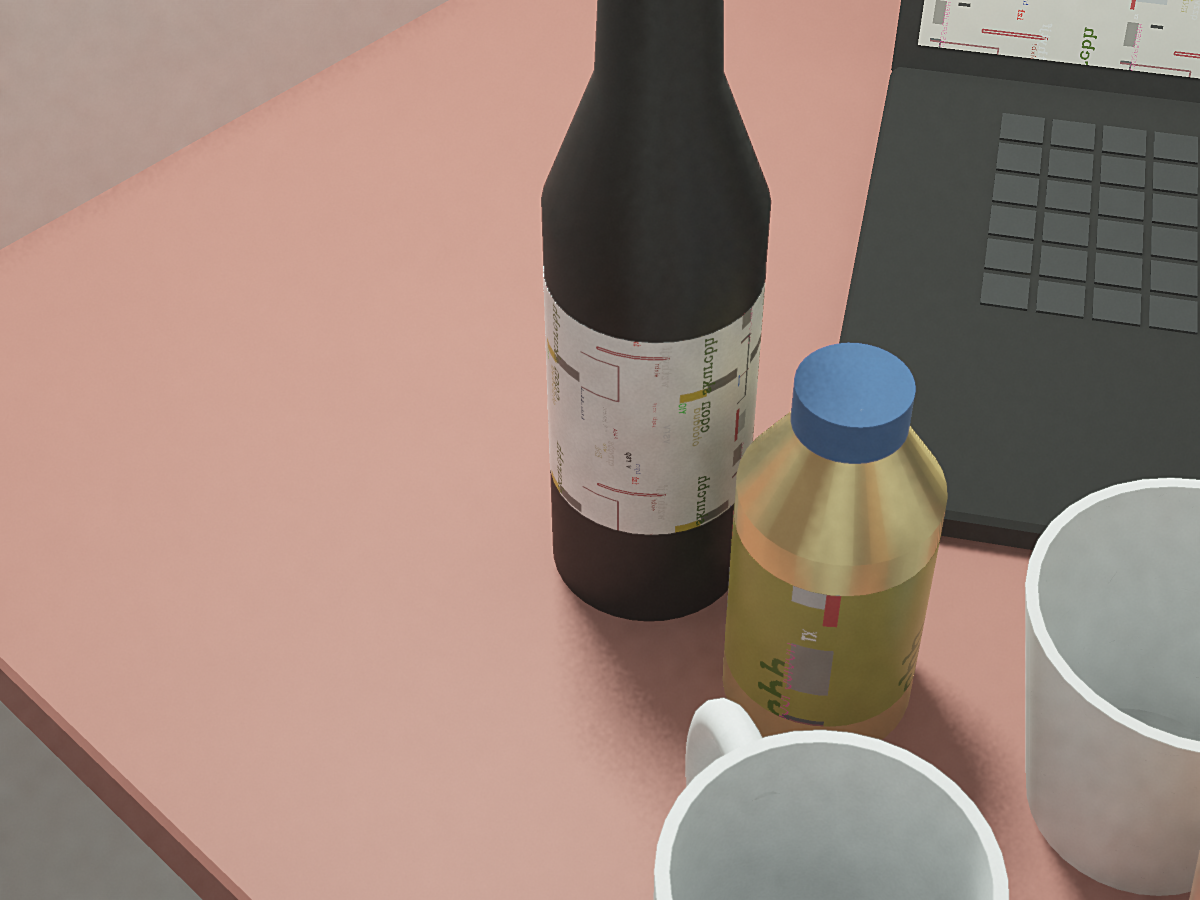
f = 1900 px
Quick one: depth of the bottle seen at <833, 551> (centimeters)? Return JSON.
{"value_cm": 47.7}

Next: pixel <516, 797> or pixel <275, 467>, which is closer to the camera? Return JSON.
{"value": "pixel <516, 797>"}

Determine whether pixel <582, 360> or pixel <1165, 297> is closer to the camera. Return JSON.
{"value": "pixel <582, 360>"}

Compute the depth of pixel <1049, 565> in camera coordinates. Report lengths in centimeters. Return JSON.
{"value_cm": 48.8}

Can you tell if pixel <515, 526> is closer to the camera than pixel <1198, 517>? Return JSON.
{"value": false}

